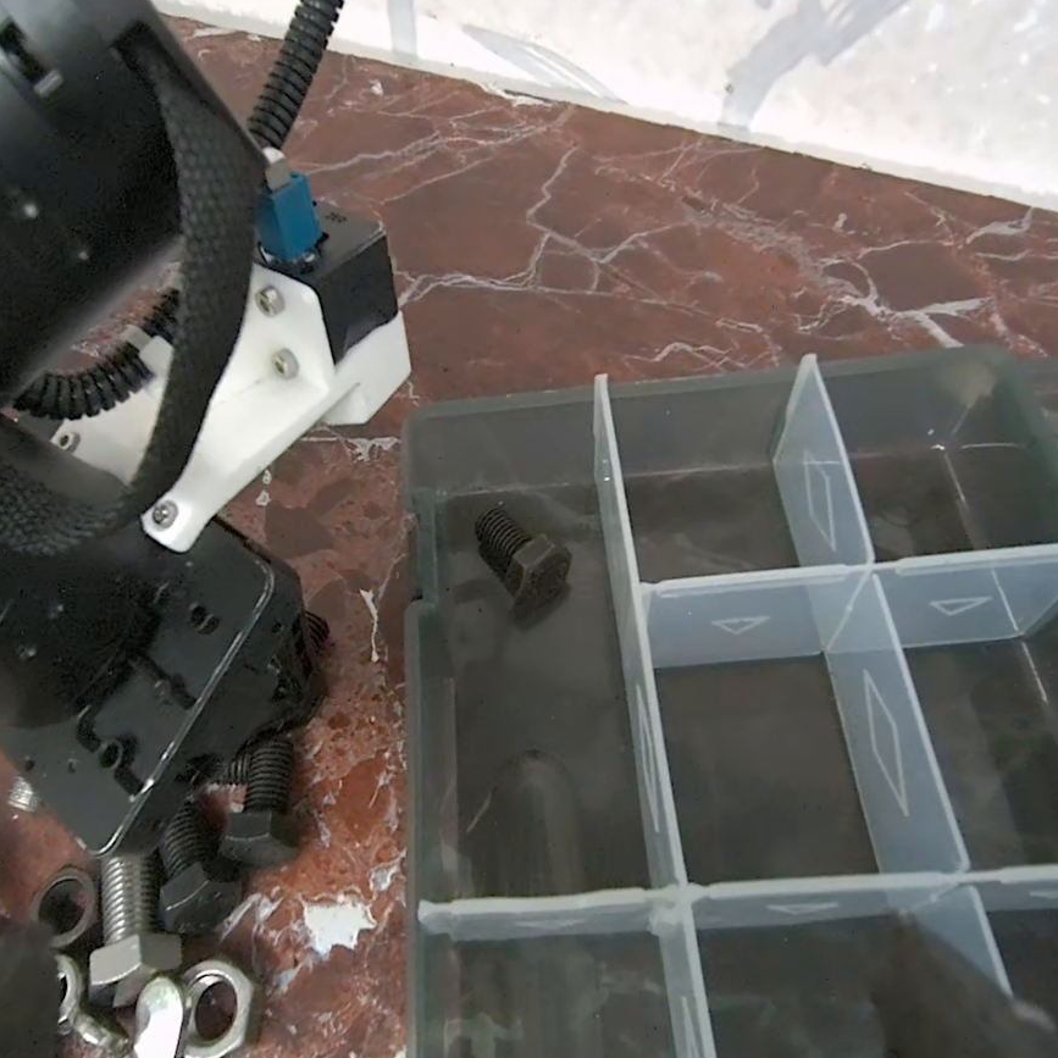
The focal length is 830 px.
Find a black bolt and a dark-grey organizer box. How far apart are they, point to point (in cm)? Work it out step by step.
Black bolt: at (524, 559), depth ≈ 27.4 cm
Dark-grey organizer box: at (1043, 655), depth ≈ 25.5 cm
Offset across the image ≈ 16.2 cm
Depth offset = 27.4 − 25.5 = 1.9 cm
Distance = √(offset across the image² + depth offset²) = √(16.2² + 1.9²) = 16.3 cm
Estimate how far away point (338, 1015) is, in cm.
23.5
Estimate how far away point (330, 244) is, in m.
0.206
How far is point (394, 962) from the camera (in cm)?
24.0
